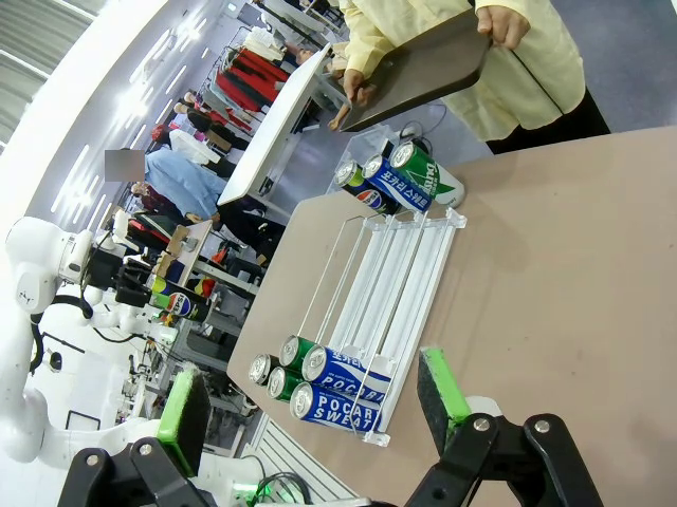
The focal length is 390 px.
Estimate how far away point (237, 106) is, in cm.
395.0
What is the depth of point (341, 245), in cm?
88.6
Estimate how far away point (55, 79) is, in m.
2.967
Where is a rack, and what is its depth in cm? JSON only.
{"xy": [372, 324], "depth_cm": 66.4}
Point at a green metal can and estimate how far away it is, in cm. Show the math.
Location: (294, 349)
Opposite edges: (286, 367), (301, 338)
Span in the image = sqrt((301 - 286)^2 + (367 - 338)^2) = 33 px
True span: about 5.0 cm
Distance from the camera = focal length * true span / span in the image = 390 * 5.0 / 33 = 59.1 cm
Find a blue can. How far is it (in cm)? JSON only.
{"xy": [328, 369], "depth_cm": 49.6}
